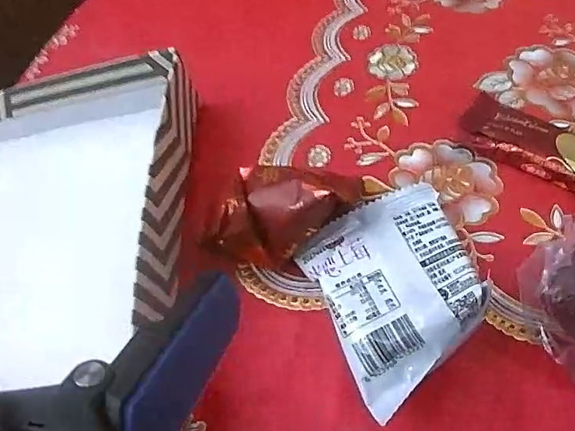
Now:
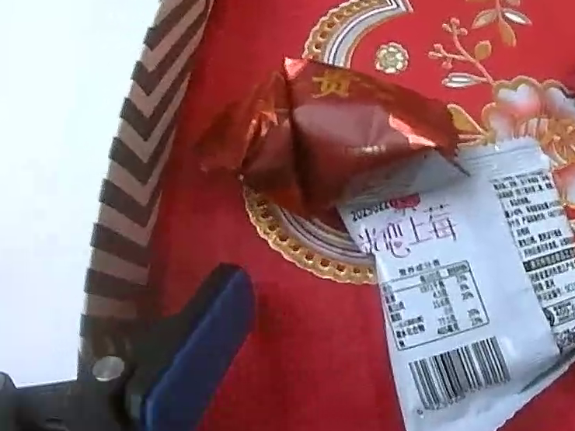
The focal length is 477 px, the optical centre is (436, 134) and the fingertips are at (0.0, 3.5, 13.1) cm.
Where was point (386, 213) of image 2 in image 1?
[324, 252]
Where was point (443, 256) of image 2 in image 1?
[363, 270]
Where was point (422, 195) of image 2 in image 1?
[346, 236]
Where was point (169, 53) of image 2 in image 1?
[166, 179]
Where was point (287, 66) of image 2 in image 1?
[241, 171]
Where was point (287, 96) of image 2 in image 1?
[243, 188]
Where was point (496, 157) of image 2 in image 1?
[397, 200]
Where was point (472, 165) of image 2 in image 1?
[378, 209]
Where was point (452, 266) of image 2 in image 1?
[370, 275]
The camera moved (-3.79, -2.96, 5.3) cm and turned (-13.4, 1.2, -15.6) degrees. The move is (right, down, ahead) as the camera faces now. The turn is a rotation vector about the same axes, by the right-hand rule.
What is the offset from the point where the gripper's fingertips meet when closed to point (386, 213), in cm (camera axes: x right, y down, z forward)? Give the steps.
Match in image 1: (324, 252)
Lens distortion: small
With the camera's turn undone = (324, 252) rotated by (13.4, -1.2, 15.6) degrees = (304, 105)
Parallax in y = 105 - 213 = -108 px
Pixels from centre = 105 - 134 = -29 px
Depth = (focal length * move down - pixels from centre * move ahead) / parallax = (477 * (-2.96) - (-29) * 5.3) / (-108) = (-1411.92 - (-153.7)) / (-108) = -1258.22 / (-108) = 11.7 cm
Right of the camera = (x - centre x) * depth / focal length = (386 - 436) * 11.7 / 477 = -1.2 cm
Down from the camera = (y - centre y) * depth / focal length = (213 - 134) * 11.7 / 477 = 1.9 cm
From the fingertips = (right, down, depth) - fingertips = (-1.2, 1.9, 11.7) - (0.0, 3.5, 13.1) = (-1.2, -1.6, -1.4) cm
Would the fingertips close on that exact spot? no
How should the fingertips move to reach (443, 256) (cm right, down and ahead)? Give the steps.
Match in image 1: (363, 270)
Lens distortion: small
With the camera's turn undone = (363, 270) rotated by (13.4, -1.2, 15.6) degrees = (337, 132)
Parallax in y = 132 - 256 = -124 px
Pixels from centre = 132 - 134 = -2 px
Depth = (focal length * move down - pixels from centre * move ahead) / parallax = (477 * (-2.96) - (-2) * 5.3) / (-124) = (-1411.92 - (-10.6)) / (-124) = -1401.32 / (-124) = 11.3 cm
Right of the camera = (x - centre x) * depth / focal length = (443 - 436) * 11.3 / 477 = 0.2 cm
Down from the camera = (y - centre y) * depth / focal length = (256 - 134) * 11.3 / 477 = 2.9 cm
From the fingertips = (right, down, depth) - fingertips = (0.2, 2.9, 11.3) - (0.0, 3.5, 13.1) = (0.2, -0.6, -1.8) cm
Would the fingertips close on that exact spot? yes
